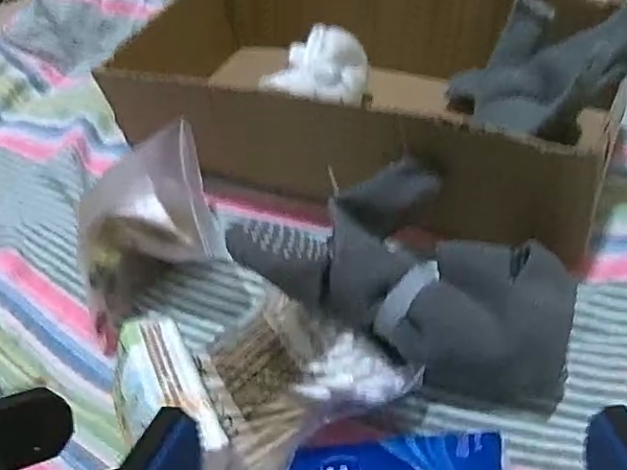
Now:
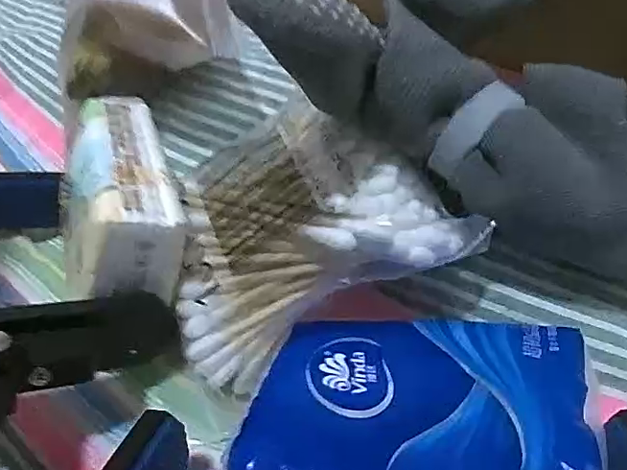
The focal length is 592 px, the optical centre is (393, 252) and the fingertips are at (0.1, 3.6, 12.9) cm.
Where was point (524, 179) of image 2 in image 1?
[440, 336]
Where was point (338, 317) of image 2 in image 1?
[326, 444]
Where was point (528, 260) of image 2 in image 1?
[454, 387]
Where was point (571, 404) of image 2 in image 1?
out of view
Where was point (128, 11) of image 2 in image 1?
[134, 222]
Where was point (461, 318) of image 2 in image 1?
[413, 433]
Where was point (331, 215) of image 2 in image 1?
[311, 376]
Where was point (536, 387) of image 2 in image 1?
out of view
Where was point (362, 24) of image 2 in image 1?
[317, 250]
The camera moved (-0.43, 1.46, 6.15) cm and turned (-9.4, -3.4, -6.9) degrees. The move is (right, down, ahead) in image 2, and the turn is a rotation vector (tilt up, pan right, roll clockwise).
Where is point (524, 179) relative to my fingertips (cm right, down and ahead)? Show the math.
Same point in image 1: (440, 336)
Lens distortion: small
Without the rotation = (440, 336) rotated by (9.4, 3.4, 6.9) degrees = (470, 246)
Shift in y = 246 − 179 = 67 px
Pixels from centre = 246 − 252 = -6 px
Depth = (focal length × move down − pixels from centre × move ahead) / shift = (592 × 1.46 − (-6) × 6.15) / 67 = (864.32 − (-36.9)) / 67 = 901.22 / 67 = 13.5 cm
Right of the camera = (x − centre x) × depth / focal length = (524 − 393) × 13.5 / 592 = 3.0 cm
Down from the camera = (y − centre y) × depth / focal length = (179 − 252) × 13.5 / 592 = -1.7 cm
From the fingertips = (right, down, depth) − fingertips = (3.0, -1.7, 13.5) − (0.1, 3.6, 12.9) = (2.9, -5.3, 0.6) cm
Would the fingertips close on that exact spot? no
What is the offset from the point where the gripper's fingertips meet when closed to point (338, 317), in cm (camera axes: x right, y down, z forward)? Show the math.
Same point in image 1: (326, 444)
Lens distortion: too large to triangulate
Depth ≈ 14.9 cm
Right of the camera = (x − centre x) × depth / focal length = (338 − 393) × 14.9 / 592 = -1.4 cm
Down from the camera = (y − centre y) × depth / focal length = (317 − 252) × 14.9 / 592 = 1.6 cm
From the fingertips = (right, down, depth) − fingertips = (-1.4, 1.6, 14.9) − (0.1, 3.6, 12.9) = (-1.5, -2.0, 2.0) cm
Would the fingertips close on that exact spot? no
